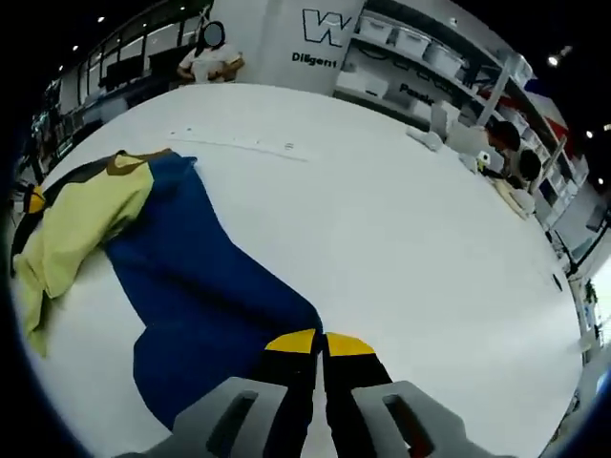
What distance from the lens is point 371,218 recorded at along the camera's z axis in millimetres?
223

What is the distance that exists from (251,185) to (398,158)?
0.31 m

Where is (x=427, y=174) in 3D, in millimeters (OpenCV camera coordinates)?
(235, -139, 369)

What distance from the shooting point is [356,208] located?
0.23m

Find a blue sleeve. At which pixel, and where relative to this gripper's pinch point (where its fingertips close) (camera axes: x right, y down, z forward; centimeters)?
(200, 277), offset (-9.3, -2.9, -0.5)

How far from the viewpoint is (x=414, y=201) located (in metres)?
0.27

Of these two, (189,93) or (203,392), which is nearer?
(203,392)

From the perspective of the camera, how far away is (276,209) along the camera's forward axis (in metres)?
0.20

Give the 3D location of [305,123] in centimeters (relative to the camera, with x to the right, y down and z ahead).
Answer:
(-2.3, -24.5, 37.7)

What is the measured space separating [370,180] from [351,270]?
161 mm

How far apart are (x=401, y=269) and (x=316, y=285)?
89mm

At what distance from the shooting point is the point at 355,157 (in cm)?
31.5

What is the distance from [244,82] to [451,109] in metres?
2.31

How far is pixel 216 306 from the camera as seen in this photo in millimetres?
118

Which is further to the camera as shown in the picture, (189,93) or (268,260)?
(189,93)

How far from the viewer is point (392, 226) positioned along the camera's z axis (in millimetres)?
223

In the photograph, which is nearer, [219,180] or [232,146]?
[219,180]

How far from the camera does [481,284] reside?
0.658ft
